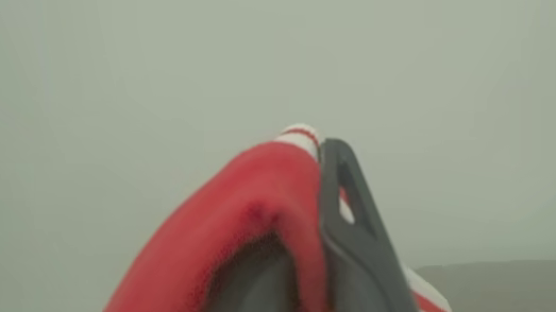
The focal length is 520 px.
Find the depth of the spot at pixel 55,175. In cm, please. Roughly 75.3 cm from the viewpoint.
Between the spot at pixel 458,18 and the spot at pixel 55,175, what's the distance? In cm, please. Around 57.8 cm, point to point.
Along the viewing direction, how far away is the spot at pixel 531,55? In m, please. I'd estimate 0.623 m.
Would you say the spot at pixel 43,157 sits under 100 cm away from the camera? yes
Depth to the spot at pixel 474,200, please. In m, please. 0.707 m from the camera.
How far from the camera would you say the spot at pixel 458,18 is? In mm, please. Somewhere near 614 mm.
